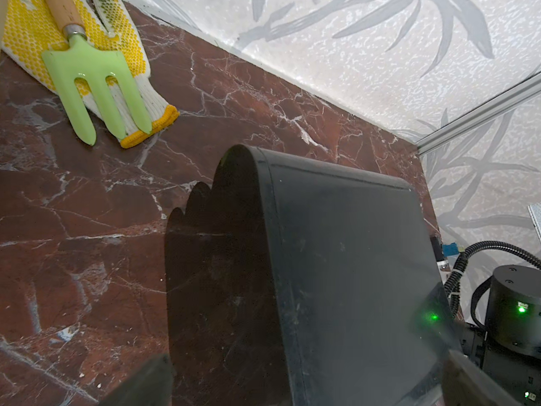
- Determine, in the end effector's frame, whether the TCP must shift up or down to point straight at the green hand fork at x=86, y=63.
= up
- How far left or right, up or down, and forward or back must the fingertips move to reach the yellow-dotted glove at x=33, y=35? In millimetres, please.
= left: 255, up: 103, forward: 243
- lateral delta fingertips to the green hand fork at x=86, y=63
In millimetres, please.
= left: 218
